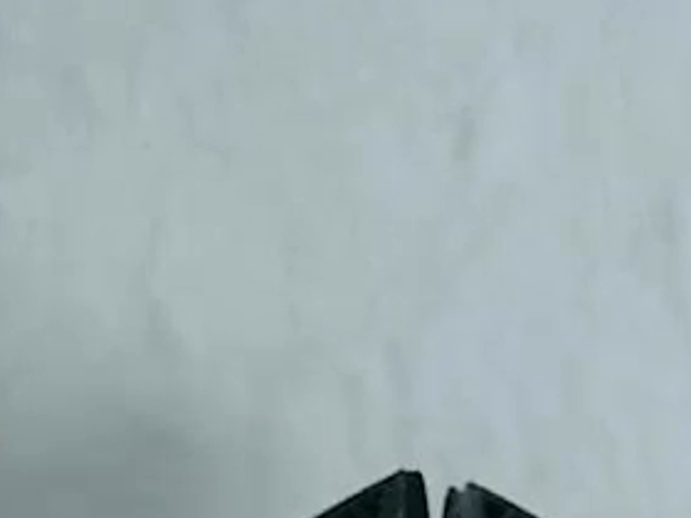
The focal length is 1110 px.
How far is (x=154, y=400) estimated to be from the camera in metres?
0.207

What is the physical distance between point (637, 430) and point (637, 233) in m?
0.038

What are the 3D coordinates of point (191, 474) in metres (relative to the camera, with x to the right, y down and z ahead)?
(-0.028, 0.039, 0.202)

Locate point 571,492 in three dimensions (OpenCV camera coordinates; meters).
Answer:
(0.040, 0.042, 0.195)

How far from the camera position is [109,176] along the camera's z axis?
21.9cm

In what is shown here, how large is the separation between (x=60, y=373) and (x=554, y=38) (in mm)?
112

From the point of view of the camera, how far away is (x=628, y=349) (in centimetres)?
20.1

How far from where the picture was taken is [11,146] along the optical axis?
223 mm

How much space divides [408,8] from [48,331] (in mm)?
91

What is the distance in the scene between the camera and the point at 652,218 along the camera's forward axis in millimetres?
207

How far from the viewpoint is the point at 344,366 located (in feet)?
0.673

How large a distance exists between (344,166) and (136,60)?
4.5 centimetres

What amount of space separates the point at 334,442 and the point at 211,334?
0.030 meters

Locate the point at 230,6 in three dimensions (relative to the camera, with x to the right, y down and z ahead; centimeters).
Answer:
(-2.1, -4.8, 22.7)

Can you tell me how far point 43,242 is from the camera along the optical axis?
0.217 meters

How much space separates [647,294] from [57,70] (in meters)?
0.119

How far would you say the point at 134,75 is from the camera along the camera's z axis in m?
0.225

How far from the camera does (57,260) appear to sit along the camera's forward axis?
21.6 cm
